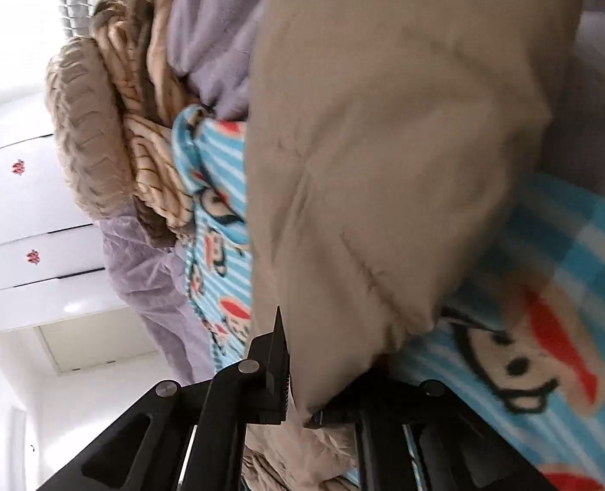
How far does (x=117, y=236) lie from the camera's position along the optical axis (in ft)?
2.00

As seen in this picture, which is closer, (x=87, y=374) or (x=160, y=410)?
(x=160, y=410)

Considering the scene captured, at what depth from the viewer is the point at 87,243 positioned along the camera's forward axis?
1.59 metres

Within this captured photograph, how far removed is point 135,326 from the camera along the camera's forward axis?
240.8cm

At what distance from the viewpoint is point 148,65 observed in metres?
0.23

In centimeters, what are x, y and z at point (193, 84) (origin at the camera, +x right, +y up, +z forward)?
(-12.3, 18.4, 24.5)

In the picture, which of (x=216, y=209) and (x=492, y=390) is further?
(x=216, y=209)

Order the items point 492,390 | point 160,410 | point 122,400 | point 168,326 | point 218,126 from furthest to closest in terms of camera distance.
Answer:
point 122,400 > point 168,326 > point 218,126 > point 492,390 > point 160,410

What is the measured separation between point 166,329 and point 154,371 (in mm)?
2209

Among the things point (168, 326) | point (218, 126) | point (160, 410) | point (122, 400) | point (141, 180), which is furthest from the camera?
point (122, 400)

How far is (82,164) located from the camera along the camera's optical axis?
0.26m

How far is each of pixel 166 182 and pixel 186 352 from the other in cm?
86.9

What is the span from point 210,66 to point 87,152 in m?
0.22

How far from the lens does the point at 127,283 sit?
655mm

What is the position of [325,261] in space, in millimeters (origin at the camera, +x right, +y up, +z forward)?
(7, -5, 76)

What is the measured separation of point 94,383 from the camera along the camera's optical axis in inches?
81.89

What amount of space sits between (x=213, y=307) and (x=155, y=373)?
2.95 metres

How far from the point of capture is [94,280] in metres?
1.69

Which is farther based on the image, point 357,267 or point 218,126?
point 218,126

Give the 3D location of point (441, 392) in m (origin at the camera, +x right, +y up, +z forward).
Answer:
(0.041, -0.043, 0.062)

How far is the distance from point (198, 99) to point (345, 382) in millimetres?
318

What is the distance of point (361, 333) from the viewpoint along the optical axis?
68mm

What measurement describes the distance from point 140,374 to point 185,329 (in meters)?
2.48
